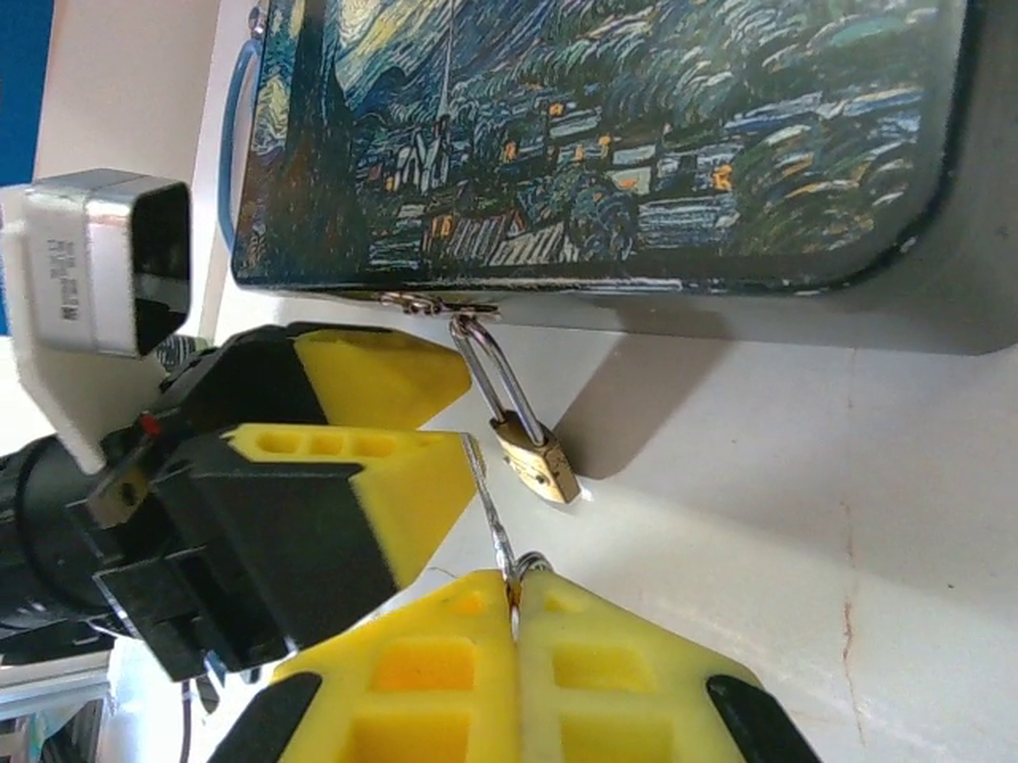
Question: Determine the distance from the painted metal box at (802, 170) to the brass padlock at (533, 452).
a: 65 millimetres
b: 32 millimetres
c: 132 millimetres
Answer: c

